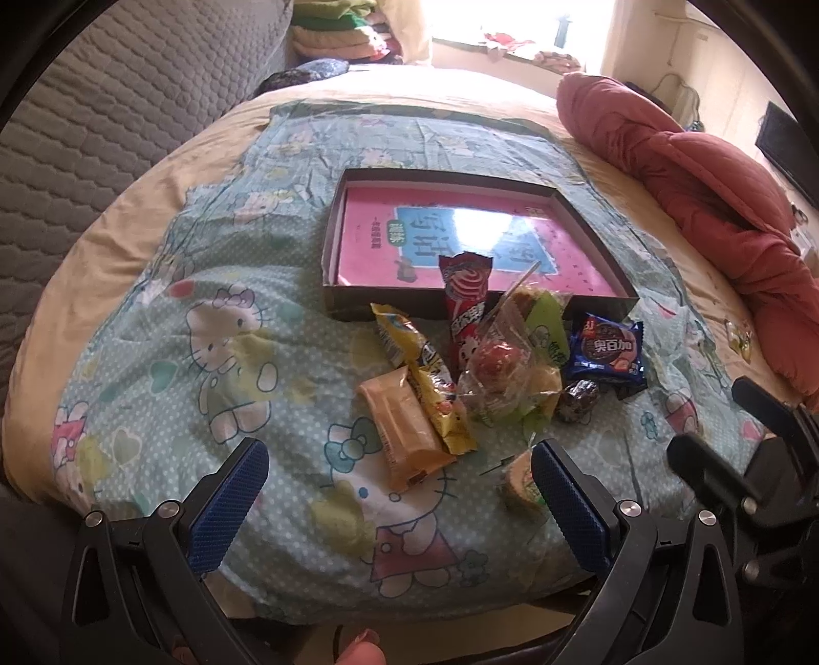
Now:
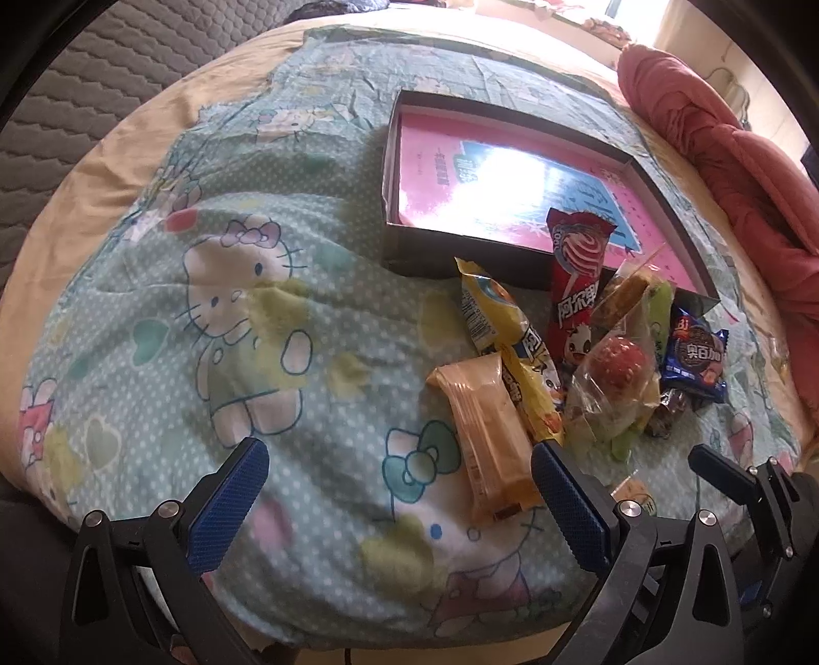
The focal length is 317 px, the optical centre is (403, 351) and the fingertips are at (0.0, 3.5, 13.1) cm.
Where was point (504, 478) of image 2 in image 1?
[407, 449]
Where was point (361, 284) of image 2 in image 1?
[309, 329]
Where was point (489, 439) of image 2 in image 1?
[394, 422]
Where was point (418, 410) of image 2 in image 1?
[350, 411]
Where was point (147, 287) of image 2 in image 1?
[159, 338]
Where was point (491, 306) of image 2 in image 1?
[398, 333]
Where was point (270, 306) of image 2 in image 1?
[248, 346]
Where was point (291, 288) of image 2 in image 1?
[262, 334]
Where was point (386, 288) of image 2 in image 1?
[327, 330]
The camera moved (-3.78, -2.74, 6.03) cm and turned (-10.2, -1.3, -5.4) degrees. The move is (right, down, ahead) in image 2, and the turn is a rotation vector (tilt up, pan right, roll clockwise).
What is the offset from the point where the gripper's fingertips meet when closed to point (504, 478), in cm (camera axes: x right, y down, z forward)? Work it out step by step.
In image 1: (407, 449)
Lens distortion: too large to triangulate
Depth ≈ 11.5 cm
Right of the camera ≈ 4.0 cm
Down from the camera ≈ 5.1 cm
Offset = (right, down, depth) − fingertips = (4.0, 5.1, 11.5) − (0.0, 3.5, 13.1) = (4.0, 1.6, -1.6) cm
Would the fingertips close on that exact spot? maybe
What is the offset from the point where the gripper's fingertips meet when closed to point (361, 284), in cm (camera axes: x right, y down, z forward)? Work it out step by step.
In image 1: (309, 329)
Lens distortion: small
Without the rotation = (309, 329) rotated by (10.2, 1.3, 5.4) degrees = (319, 263)
Parallax in x = 319 − 361 = -42 px
Pixels from centre = 319 − 403 = -84 px
Depth = (focal length × move right − pixels from centre × move ahead) ÷ parallax = (317 × (-3.78) − (-84) × 6.03) ÷ (-42) = (-1198.26 − (-506.52)) ÷ (-42) = -691.74 ÷ (-42) = 16.5 cm
Right of the camera = (x − centre x) × depth ÷ focal length = (361 − 403) × 16.5 ÷ 317 = -2.2 cm
Down from the camera = (y − centre y) × depth ÷ focal length = (284 − 351) × 16.5 ÷ 317 = -3.5 cm
Offset = (right, down, depth) − fingertips = (-2.2, -3.5, 16.5) − (0.0, 3.5, 13.1) = (-2.2, -7.0, 3.4) cm
Would the fingertips close on that exact spot? no
